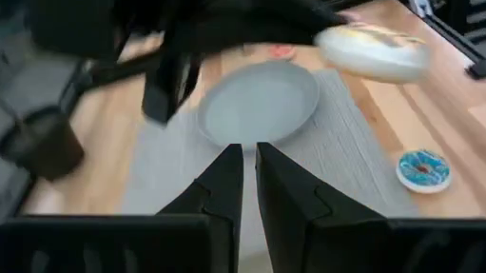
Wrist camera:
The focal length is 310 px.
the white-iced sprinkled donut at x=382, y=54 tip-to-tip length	50 mm
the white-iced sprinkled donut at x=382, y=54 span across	23 mm
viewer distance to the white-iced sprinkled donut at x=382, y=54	127 mm
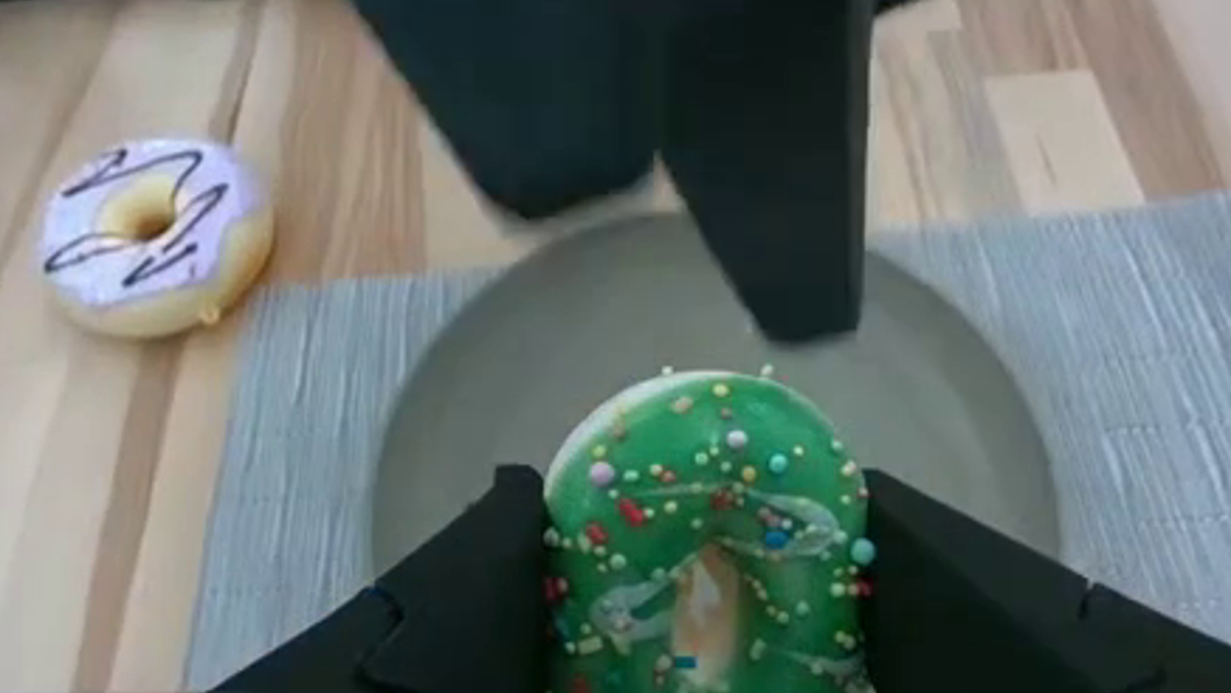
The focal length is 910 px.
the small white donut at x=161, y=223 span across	80 mm
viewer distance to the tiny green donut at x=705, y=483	90 mm
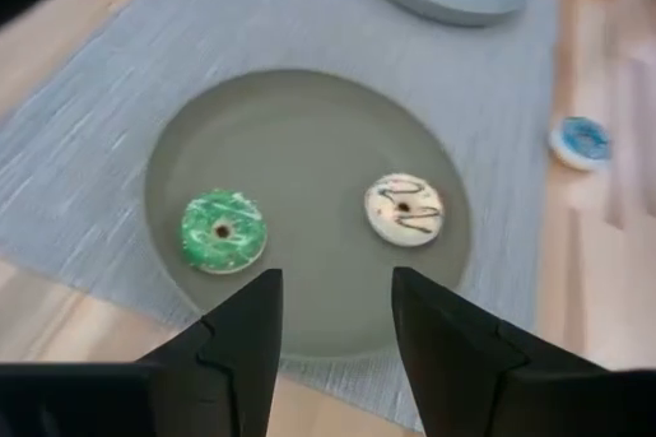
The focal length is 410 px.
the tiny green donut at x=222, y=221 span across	46 mm
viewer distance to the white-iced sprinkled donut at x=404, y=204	260 mm
